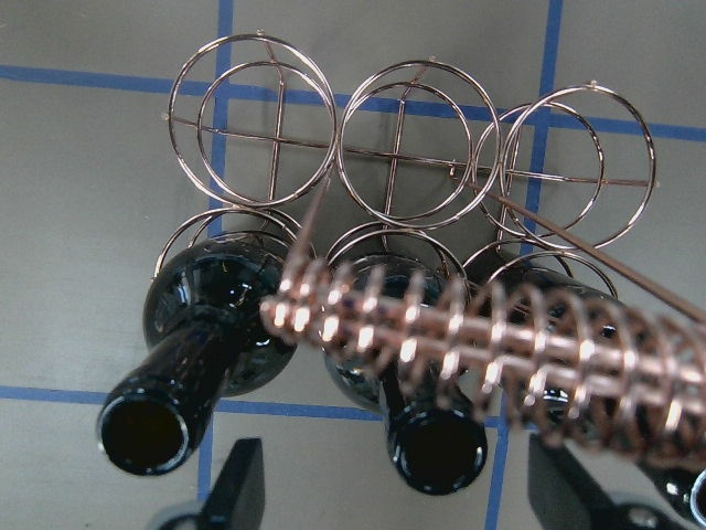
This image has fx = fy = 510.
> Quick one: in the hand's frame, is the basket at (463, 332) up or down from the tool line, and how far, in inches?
2.1 up
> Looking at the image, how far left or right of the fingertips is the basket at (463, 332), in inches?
0.3 to the right
